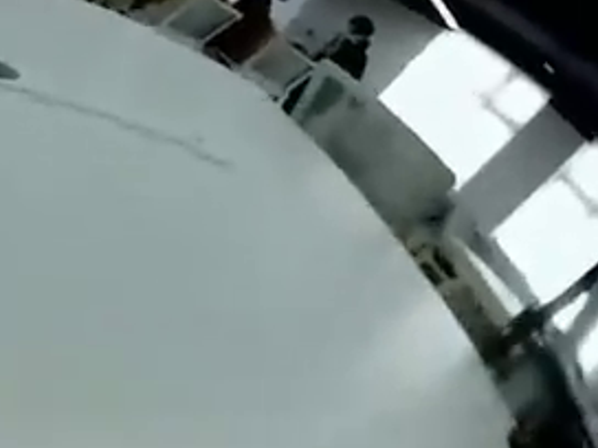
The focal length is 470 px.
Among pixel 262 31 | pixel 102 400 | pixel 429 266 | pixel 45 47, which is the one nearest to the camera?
pixel 102 400

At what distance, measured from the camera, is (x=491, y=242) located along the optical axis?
4.490m

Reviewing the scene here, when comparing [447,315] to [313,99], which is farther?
[313,99]

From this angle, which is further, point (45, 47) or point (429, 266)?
point (429, 266)

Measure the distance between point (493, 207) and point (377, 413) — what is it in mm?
4718

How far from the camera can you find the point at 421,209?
102.8 cm

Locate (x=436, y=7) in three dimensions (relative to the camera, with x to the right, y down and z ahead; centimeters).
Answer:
(175.3, -266.8, 503.2)

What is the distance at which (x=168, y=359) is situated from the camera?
7.63 inches

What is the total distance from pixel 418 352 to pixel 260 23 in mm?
2916

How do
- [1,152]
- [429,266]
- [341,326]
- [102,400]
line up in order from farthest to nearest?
[429,266]
[341,326]
[1,152]
[102,400]

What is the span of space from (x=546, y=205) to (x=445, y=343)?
4394 mm

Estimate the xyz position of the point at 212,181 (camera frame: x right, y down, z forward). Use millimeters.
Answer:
(-73, -38, 402)

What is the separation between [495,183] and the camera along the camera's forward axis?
4.610 meters

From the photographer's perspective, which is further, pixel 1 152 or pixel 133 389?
pixel 1 152

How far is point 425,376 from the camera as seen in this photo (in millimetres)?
427

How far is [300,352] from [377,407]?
0.075m

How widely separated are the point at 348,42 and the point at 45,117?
325.8 centimetres

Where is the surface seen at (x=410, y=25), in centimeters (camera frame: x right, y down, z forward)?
(150.6, -257.8, 546.4)

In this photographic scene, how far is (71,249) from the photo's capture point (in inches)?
8.06

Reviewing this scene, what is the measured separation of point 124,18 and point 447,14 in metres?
5.088

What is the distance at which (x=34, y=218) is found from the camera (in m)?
0.202

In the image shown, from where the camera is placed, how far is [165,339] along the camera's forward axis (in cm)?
20.3

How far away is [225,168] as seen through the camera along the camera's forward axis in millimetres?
454
